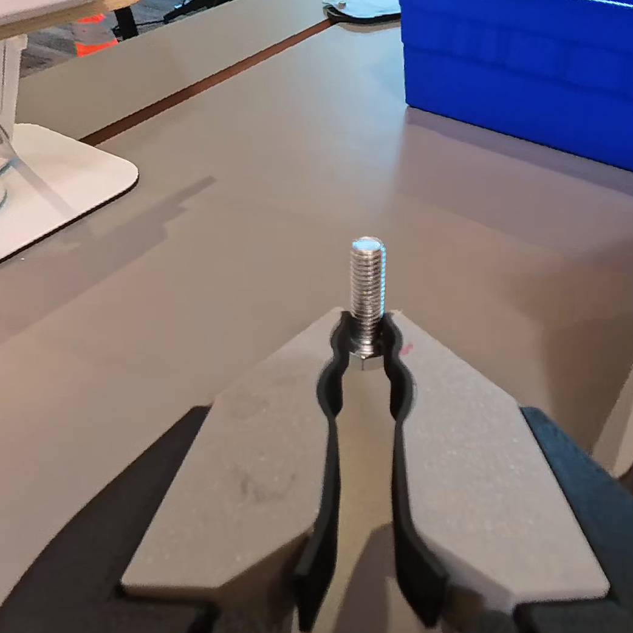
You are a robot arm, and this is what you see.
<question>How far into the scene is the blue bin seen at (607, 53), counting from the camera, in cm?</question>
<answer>about 32.2 cm</answer>
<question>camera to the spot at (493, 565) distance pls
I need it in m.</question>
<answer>about 0.061 m</answer>
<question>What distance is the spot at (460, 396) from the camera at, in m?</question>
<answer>about 0.094 m</answer>
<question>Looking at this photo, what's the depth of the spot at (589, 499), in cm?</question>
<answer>about 6.9 cm</answer>
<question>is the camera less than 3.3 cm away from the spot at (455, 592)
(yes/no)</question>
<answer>no</answer>
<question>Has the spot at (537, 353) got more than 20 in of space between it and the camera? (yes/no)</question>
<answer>no</answer>
